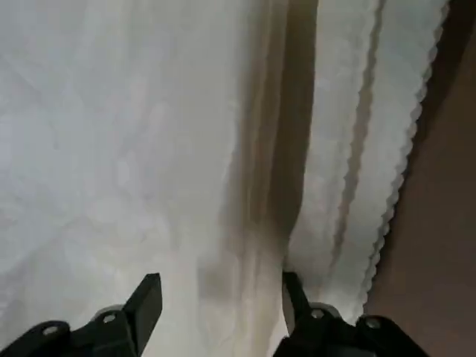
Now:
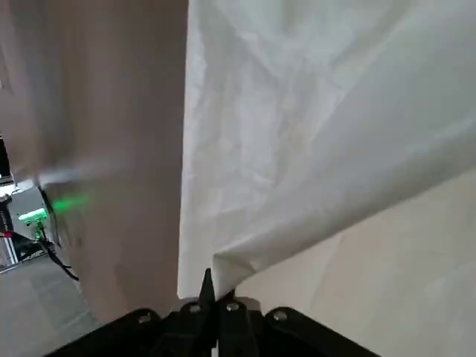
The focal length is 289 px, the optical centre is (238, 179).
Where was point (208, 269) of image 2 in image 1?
on the gripper
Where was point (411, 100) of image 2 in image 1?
[124, 110]
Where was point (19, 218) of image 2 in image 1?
out of view
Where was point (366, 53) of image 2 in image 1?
[88, 72]
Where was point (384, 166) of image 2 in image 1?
[119, 176]
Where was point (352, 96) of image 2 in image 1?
[87, 111]
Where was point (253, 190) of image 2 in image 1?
[41, 218]
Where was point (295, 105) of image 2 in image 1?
[53, 125]
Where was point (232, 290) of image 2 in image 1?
on the gripper
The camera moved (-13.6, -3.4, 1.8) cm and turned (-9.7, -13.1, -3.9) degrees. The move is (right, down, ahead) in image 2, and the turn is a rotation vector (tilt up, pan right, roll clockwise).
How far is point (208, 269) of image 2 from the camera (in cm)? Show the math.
Same point in image 1: it moves with the camera, so can't triangulate
Depth ≈ 14.8 cm
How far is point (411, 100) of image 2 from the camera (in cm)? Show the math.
Same point in image 1: (124, 110)
Lens distortion: small
Without the rotation = (124, 110) rotated by (9.7, 13.1, 3.9) degrees = (198, 56)
Parallax in x = 198 - 411 = -213 px
Pixels from centre = 198 - 238 = -40 px
Depth = (focal length * move right - pixels from centre * move ahead) / parallax = (289 * (-13.6) - (-40) * 1.8) / (-213) = (-3930.4 - (-72)) / (-213) = -3858.4 / (-213) = 18.1 cm
